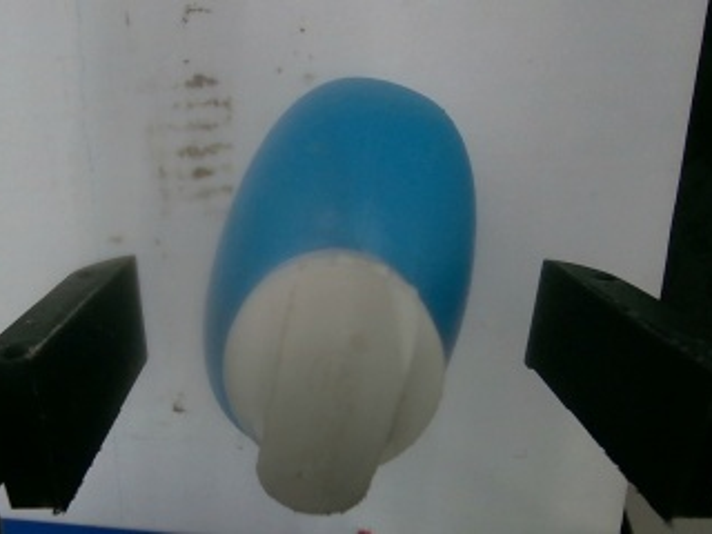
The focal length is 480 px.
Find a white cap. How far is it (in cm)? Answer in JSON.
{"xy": [334, 350], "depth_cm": 6.2}
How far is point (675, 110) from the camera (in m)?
0.229
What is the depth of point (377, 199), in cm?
8.2
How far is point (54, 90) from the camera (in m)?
0.249
